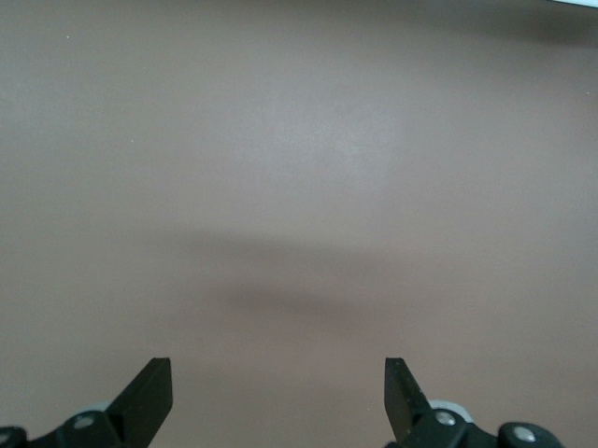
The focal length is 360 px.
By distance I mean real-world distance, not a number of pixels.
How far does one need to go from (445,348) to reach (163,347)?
0.445m

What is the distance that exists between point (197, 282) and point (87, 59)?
1.178ft

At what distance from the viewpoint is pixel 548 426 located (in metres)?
0.584

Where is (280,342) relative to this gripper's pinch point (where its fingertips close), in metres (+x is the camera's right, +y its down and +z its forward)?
(-0.023, 0.117, 0.403)

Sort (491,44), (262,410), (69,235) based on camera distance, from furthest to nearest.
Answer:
(262,410) > (69,235) > (491,44)

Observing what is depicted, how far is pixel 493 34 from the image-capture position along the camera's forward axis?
505 mm

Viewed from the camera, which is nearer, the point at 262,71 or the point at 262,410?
the point at 262,71

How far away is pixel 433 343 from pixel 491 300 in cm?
11.1

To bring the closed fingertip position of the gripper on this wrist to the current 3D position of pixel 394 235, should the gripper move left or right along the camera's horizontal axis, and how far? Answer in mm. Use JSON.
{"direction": "right", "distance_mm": 150}

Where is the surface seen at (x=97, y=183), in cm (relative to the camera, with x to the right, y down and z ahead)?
(-30.5, -6.7, 53.6)

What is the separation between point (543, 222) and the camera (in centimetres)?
54.0

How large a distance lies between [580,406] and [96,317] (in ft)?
2.575

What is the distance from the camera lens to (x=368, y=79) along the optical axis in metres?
0.514

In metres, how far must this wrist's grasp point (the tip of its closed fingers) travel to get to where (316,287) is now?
0.393

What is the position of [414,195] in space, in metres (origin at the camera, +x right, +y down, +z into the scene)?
(0.166, -0.048, 0.536)

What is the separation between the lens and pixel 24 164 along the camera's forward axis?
0.534m

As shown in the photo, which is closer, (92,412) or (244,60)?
(92,412)

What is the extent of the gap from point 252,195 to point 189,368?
0.295 m

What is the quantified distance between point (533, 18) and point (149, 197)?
0.606 m

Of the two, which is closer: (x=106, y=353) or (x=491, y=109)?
(x=491, y=109)

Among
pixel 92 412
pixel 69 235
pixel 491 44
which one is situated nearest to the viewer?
pixel 92 412

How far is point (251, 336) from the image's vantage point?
0.567 meters

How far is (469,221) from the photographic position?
0.540 meters

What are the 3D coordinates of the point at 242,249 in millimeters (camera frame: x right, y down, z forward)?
(-90, 33, 548)

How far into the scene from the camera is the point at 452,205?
53.7 cm

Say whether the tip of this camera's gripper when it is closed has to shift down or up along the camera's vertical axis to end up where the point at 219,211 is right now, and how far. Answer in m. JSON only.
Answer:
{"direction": "up", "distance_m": 0.087}

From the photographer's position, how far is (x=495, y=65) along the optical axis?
51.1 cm
